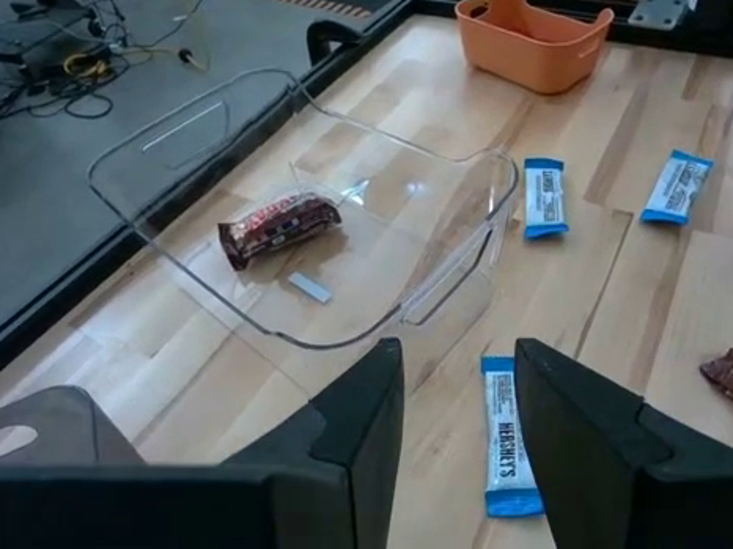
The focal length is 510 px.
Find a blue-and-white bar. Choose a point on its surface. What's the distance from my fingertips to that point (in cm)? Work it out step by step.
Where the fingertips would meet: pixel (460, 360), depth ≈ 11.0 cm
Blue-and-white bar: pixel (508, 439), depth ≈ 28.3 cm
Ahead = object depth - fingertip depth = 28.3 - 11.0 = 17.3 cm
Right of the fingertips ≈ 4.3 cm
Down from the fingertips ≈ 7.5 cm
Total distance = √(ahead² + right² + down²) = √(17.3² + 4.3² + 7.5²) = 19.3 cm
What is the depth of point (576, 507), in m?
0.075
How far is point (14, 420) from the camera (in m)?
0.250
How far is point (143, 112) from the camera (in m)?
2.347
